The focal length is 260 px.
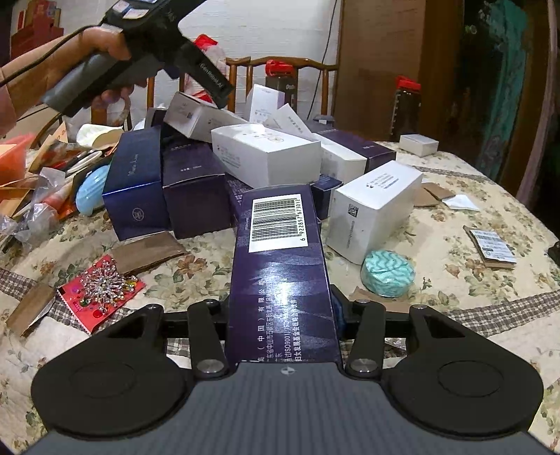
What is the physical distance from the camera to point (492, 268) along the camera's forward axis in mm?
215

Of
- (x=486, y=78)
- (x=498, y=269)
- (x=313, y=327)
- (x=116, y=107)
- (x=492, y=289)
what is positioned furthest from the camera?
(x=116, y=107)

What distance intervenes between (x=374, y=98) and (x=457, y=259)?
97.8 cm

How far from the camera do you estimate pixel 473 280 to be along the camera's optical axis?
20.3 centimetres

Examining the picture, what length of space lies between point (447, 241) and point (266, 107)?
0.336 metres

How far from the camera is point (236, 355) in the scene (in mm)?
78

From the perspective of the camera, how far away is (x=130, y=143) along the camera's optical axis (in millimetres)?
264

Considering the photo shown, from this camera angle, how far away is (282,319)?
0.089m

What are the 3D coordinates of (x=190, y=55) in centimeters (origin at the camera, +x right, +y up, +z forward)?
(-9.1, 15.8, 19.3)

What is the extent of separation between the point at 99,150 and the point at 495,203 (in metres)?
0.662

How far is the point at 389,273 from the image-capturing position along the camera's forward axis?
0.185 meters

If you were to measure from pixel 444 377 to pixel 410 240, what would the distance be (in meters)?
0.225

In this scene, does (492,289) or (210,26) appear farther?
(210,26)

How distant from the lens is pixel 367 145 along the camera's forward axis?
12.56 inches

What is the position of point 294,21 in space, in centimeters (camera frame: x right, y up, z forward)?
(3.4, 114.4, 113.3)

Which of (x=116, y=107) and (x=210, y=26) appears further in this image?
(x=116, y=107)

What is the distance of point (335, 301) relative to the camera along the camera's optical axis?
9.8 centimetres

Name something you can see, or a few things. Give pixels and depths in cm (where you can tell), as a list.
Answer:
- barcode label (279,223): 12.8 cm
- white box (196,115)
- red sequinned card (100,285): 16.7 cm
- floral tablecloth (455,266): 21.9 cm
- round teal tin (387,273): 18.5 cm
